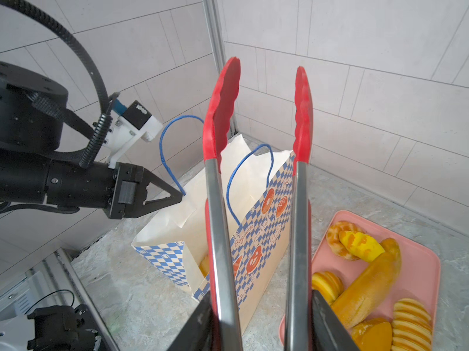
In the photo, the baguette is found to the right of the gripper.
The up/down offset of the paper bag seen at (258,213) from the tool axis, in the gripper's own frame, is 0.09 meters down.
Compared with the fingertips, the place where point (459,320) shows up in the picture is lower.
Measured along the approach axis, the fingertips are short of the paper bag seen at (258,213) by 0.21 meters.
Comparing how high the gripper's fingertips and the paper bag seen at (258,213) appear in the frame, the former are lower.
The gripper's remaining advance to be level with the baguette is 0.21 meters.
